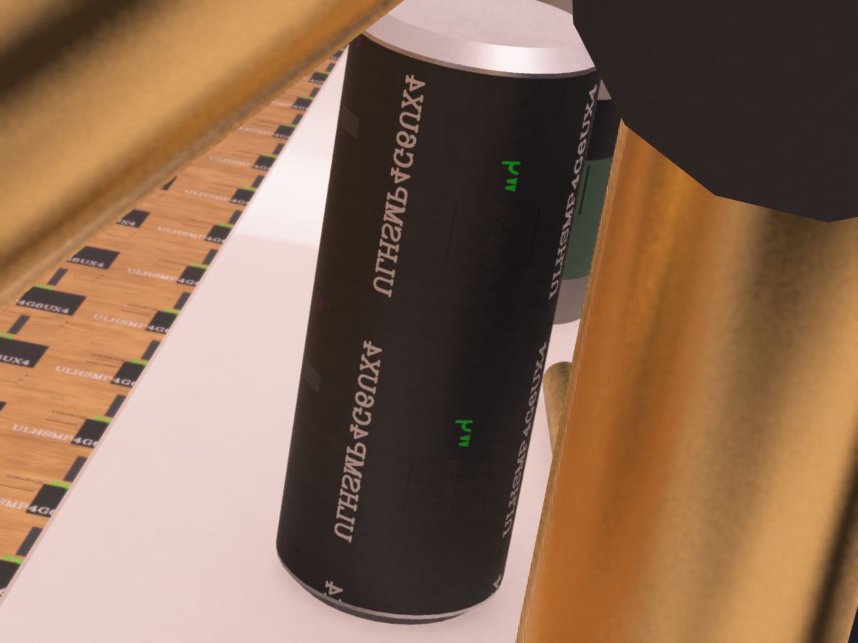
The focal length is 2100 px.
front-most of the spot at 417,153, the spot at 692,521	The spot at 692,521
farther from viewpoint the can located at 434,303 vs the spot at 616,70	The can located at 434,303
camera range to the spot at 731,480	24.5 cm
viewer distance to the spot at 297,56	19.6 cm
